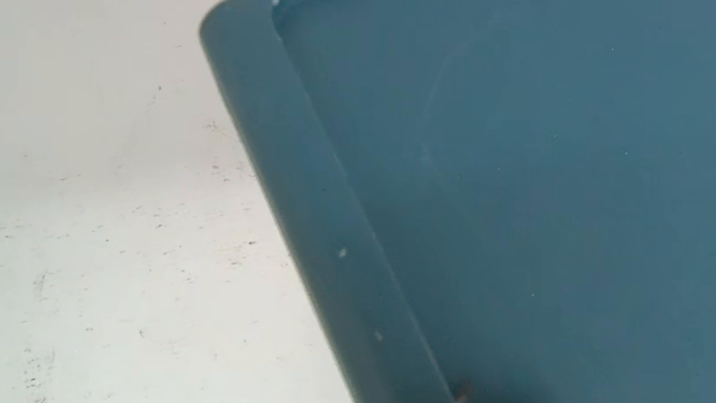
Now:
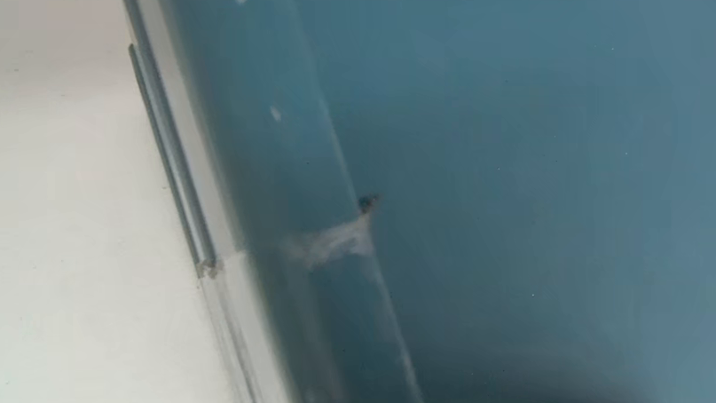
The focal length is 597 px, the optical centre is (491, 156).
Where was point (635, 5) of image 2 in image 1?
out of view
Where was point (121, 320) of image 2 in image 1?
out of view
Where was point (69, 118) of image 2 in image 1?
[283, 377]
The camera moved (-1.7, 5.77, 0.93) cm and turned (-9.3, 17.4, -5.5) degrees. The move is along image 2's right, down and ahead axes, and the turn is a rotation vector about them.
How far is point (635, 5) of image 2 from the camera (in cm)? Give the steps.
Same point in image 1: out of view, so can't triangulate
Estimated depth ≈ 11.6 cm
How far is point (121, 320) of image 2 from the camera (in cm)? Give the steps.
Same point in image 1: out of view, so can't triangulate
Estimated depth ≈ 25.1 cm
